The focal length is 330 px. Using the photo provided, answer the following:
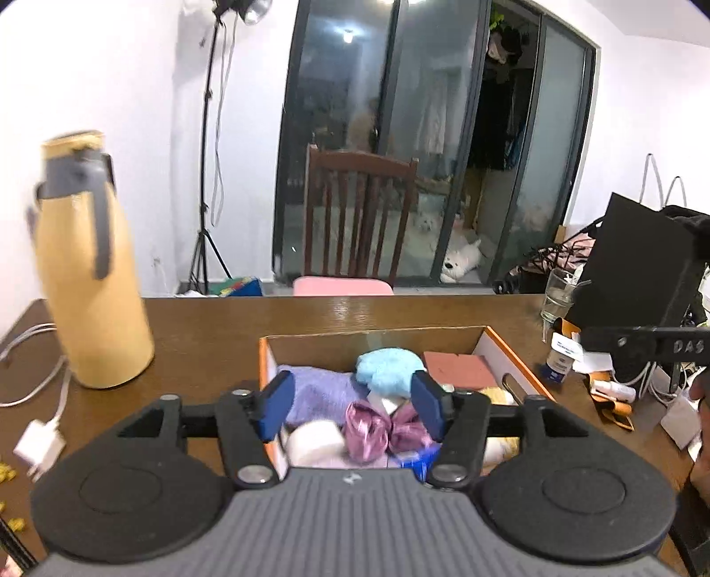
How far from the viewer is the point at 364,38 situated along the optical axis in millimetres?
1494

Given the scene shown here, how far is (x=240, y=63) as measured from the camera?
131.5 centimetres

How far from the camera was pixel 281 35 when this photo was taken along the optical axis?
129.5 centimetres

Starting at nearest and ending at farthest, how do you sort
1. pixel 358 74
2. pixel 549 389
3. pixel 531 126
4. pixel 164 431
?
pixel 164 431, pixel 549 389, pixel 358 74, pixel 531 126

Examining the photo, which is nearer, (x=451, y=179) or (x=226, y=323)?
(x=226, y=323)

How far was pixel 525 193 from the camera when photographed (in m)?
2.23

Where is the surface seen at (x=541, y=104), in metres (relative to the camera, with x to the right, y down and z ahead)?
(1.381, -1.412, 1.851)

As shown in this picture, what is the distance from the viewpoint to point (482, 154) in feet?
7.62

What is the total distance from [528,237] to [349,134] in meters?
1.67

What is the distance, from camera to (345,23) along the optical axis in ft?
4.66

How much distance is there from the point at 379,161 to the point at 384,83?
943mm

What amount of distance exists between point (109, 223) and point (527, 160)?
256.5 cm

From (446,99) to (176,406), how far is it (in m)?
2.24

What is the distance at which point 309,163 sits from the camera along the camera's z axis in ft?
3.55

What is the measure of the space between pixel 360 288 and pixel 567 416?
117.1 cm

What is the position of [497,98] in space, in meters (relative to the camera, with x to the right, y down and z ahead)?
(1.122, -1.543, 2.078)

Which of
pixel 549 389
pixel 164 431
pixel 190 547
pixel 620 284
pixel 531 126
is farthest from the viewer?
pixel 531 126

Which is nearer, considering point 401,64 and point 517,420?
point 517,420

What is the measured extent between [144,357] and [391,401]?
0.33 m

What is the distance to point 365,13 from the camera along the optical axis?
1.40 metres

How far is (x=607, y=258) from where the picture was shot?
55.0cm

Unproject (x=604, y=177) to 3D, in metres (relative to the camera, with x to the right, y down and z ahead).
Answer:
(2.107, -0.995, 2.066)
